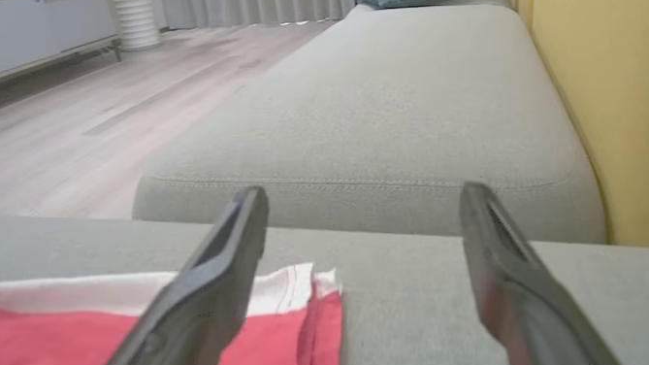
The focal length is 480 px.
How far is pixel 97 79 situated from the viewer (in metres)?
2.732

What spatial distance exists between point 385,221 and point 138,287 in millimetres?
283

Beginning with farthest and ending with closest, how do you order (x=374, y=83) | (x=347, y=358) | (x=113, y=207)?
(x=113, y=207)
(x=374, y=83)
(x=347, y=358)

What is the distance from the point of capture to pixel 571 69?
680mm

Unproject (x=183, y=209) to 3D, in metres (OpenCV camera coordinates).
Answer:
(-0.165, 0.031, 0.578)

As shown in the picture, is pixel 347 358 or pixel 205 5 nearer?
pixel 347 358

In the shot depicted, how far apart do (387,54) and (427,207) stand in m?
0.477

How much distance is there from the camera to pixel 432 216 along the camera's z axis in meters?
0.489

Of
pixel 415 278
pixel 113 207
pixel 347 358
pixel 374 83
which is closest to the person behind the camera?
pixel 347 358

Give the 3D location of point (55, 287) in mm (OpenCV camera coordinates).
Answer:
(-148, 58, 274)

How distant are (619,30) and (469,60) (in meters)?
0.343

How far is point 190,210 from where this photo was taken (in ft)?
1.884

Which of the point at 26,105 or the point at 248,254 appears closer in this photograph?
the point at 248,254

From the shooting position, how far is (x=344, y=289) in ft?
0.965

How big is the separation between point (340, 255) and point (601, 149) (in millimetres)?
356

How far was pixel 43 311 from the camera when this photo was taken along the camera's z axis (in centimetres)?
26.9

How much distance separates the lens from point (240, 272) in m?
0.089

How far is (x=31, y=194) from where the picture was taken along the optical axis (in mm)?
1431

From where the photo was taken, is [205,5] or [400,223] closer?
[400,223]

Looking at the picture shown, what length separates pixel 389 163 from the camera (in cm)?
52.0

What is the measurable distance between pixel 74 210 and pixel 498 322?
4.594ft

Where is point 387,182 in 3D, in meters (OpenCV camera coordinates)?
(0.067, -0.001, 0.507)

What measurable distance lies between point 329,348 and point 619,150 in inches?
15.19
